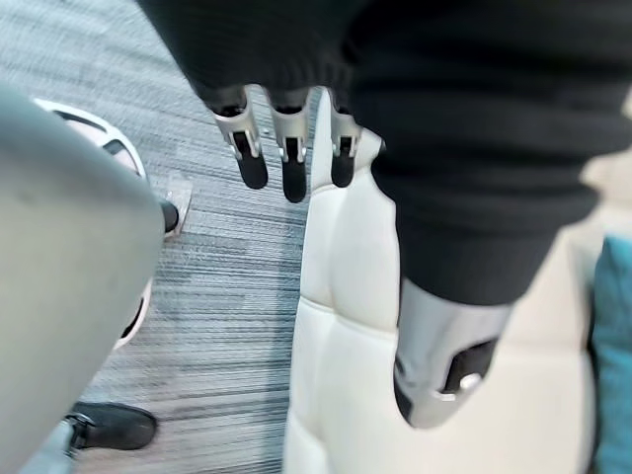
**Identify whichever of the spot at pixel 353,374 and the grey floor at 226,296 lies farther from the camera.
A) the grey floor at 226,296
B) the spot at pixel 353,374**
A

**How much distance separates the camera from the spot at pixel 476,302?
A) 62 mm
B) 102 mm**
A

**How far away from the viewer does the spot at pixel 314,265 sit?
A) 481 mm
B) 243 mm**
A

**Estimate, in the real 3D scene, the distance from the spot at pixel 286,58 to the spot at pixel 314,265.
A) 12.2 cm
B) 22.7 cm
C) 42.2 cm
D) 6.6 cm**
C

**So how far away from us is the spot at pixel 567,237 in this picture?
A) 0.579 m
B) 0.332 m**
B

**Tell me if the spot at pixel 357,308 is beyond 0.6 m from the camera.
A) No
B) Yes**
A

